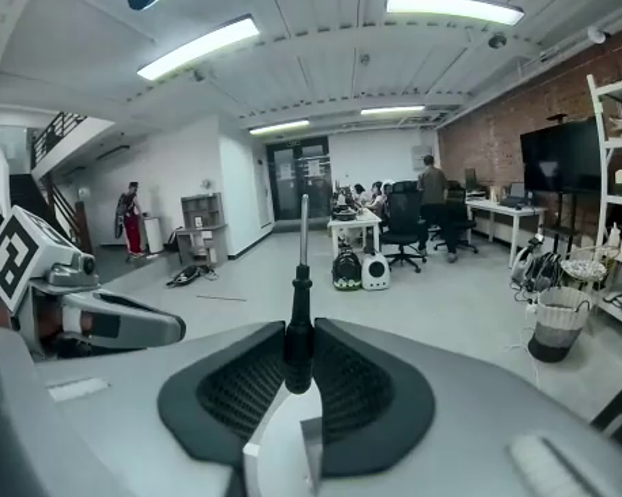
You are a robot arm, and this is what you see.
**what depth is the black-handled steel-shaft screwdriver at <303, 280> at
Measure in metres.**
That's 0.111m.

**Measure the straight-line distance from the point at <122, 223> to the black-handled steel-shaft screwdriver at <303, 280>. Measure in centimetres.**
Straight line: 491.9cm.

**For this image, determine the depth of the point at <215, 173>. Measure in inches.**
Roughly 136.4in from the viewpoint.

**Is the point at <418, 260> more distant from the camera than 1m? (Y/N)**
Y.

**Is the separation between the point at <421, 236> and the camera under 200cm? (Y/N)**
N.

